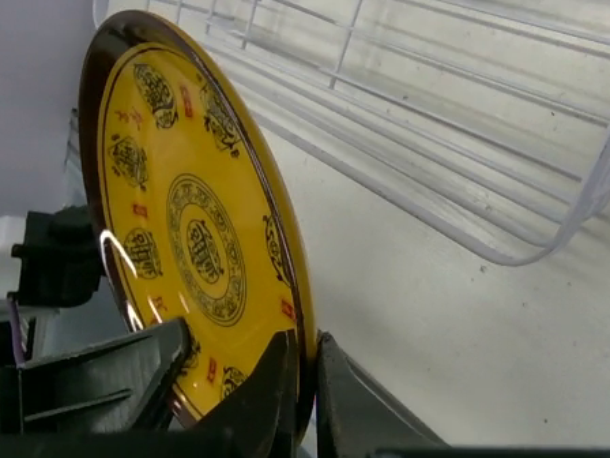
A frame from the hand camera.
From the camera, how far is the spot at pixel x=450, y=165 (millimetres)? ~330 millimetres
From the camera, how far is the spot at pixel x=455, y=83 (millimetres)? ~328 millimetres
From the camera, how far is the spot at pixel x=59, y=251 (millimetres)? ~472 millimetres
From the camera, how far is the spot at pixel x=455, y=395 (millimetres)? ~335 millimetres
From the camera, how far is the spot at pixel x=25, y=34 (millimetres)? ~680 millimetres
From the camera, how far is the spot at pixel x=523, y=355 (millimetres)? ~302 millimetres
